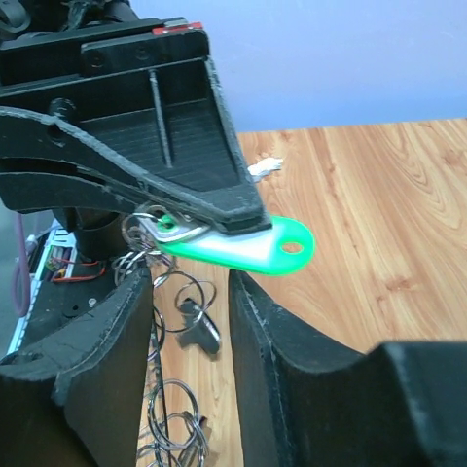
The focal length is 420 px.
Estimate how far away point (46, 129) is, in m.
0.15
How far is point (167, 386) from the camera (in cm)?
39.1
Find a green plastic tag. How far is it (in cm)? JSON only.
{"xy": [272, 252], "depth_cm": 11.9}
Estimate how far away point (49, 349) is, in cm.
7.9
